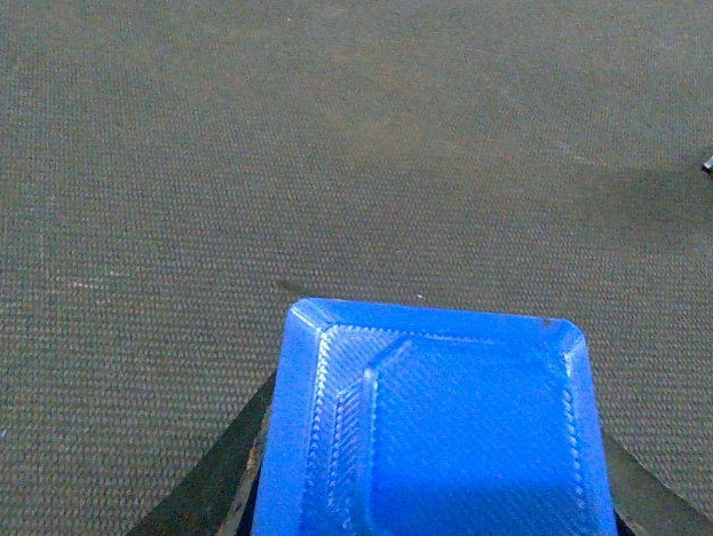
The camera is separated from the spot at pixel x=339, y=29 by 9.0 inches.
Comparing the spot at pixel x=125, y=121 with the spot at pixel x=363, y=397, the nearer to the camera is the spot at pixel x=363, y=397.
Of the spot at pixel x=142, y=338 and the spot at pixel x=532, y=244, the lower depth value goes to the spot at pixel x=142, y=338.
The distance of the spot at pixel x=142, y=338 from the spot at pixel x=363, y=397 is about 3.8 inches.
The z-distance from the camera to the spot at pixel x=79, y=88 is 7.5 inches.
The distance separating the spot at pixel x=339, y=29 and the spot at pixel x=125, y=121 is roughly 4.4 inches.
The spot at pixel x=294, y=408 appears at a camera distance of 2.5 inches.
